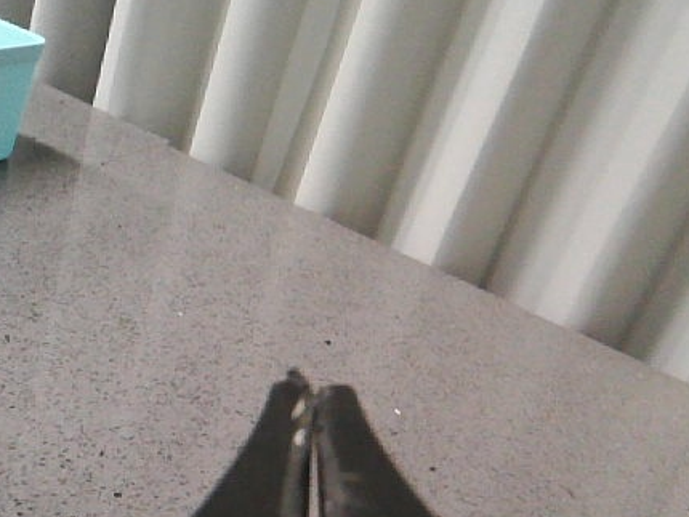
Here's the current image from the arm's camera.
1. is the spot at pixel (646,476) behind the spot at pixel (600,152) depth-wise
no
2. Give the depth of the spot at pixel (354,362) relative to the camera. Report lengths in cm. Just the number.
52.9
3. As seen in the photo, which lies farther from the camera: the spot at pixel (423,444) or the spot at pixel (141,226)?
spot at pixel (141,226)
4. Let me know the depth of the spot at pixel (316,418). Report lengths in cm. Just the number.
10.0
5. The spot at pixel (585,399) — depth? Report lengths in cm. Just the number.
59.0
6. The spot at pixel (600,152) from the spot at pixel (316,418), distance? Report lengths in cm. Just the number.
62.1
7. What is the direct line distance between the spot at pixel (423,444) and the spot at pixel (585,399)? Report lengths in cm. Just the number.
17.4
